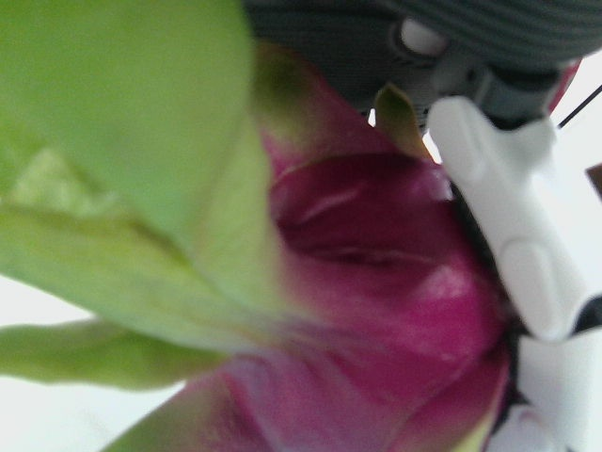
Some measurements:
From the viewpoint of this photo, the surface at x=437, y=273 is 89 mm away.
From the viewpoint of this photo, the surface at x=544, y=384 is 80 mm away.
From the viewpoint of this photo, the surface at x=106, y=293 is 83 mm away.
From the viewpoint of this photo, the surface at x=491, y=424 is 85 mm away.
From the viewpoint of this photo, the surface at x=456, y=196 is 96 mm away.
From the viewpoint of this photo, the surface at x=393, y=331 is 90 mm away.
